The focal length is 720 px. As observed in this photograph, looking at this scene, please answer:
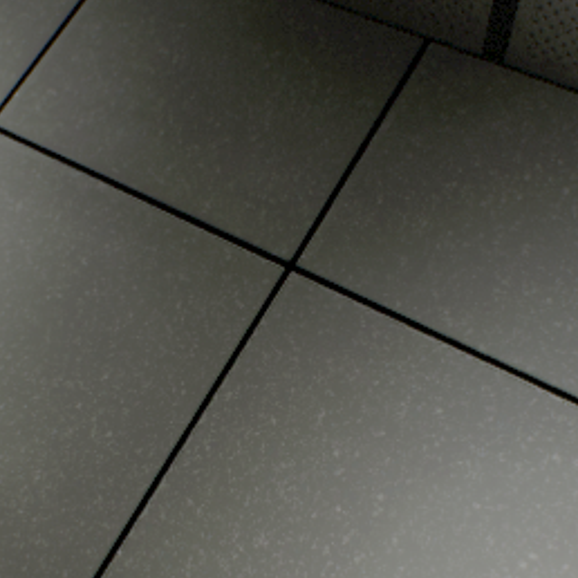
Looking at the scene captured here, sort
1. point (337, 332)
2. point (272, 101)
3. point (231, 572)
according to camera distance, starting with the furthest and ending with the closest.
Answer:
point (272, 101), point (337, 332), point (231, 572)

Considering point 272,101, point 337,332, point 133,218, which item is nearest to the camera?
point 337,332

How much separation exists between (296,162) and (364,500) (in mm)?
836

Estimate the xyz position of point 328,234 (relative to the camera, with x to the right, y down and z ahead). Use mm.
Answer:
(88, -114, 1717)

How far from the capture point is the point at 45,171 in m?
1.87

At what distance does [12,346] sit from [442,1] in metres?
1.27

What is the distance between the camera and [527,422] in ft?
4.84

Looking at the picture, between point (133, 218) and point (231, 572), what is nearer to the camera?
point (231, 572)

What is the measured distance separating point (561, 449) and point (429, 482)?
27 cm

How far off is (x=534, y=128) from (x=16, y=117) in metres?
1.30

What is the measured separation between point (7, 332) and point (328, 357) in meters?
0.76

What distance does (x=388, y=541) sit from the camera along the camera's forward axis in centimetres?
139

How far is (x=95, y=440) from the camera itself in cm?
154

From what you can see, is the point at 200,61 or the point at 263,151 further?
the point at 200,61

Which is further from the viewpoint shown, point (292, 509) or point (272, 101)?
point (272, 101)

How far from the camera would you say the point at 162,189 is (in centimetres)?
181

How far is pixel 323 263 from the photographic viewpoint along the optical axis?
1684 millimetres

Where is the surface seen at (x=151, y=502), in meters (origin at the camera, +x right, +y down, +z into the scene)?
(-0.29, 0.46, 1.46)

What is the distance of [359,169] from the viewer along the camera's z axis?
1.79 meters

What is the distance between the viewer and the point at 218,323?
1.64 meters

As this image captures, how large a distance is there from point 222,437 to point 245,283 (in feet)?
1.21

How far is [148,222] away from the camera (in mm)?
1775

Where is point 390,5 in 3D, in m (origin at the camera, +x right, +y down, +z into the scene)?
(0.24, -0.66, 1.89)
